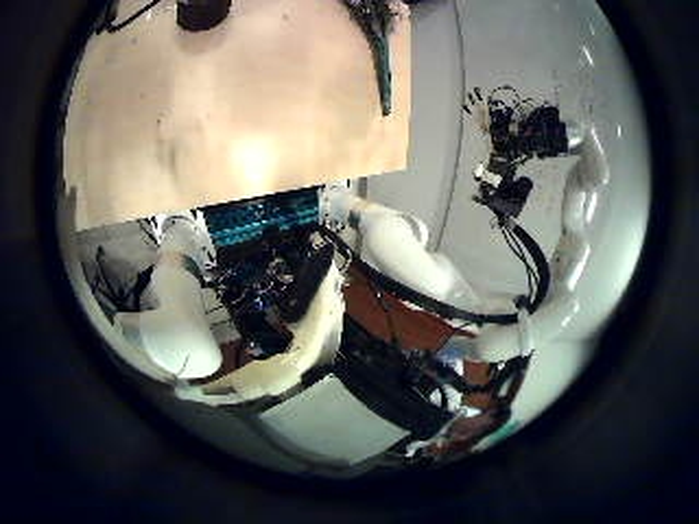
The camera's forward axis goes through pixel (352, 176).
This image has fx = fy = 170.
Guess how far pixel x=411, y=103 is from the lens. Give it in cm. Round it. Maybe 115 cm.
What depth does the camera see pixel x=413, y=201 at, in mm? Estimated at 1246 mm.
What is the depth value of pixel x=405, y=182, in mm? The camera is 1283 mm from pixel x=405, y=182.
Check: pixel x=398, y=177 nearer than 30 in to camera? no
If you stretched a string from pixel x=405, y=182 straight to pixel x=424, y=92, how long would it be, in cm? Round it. roughly 70 cm
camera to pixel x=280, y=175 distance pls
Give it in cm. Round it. It's 38 cm away.
